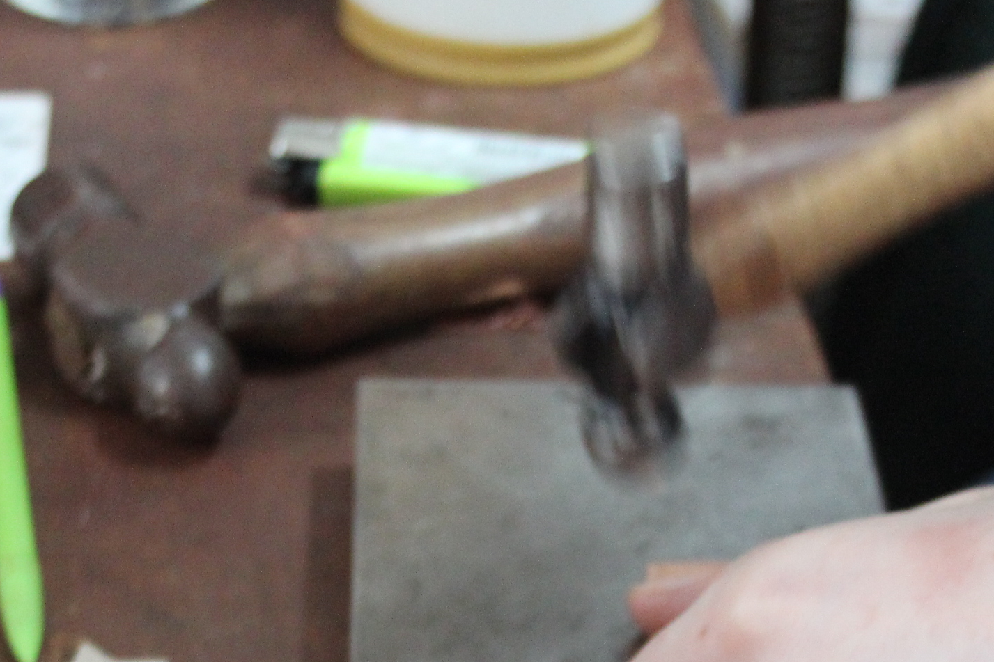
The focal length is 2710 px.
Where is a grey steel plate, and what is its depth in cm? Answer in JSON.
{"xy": [564, 524], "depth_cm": 60.6}
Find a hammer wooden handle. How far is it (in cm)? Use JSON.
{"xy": [533, 228], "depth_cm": 69.0}
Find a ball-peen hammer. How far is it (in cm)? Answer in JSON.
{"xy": [829, 205], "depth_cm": 62.5}
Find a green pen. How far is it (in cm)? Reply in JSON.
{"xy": [3, 471], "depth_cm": 64.0}
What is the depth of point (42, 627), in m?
0.61
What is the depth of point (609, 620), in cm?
58.2
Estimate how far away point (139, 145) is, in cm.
77.0
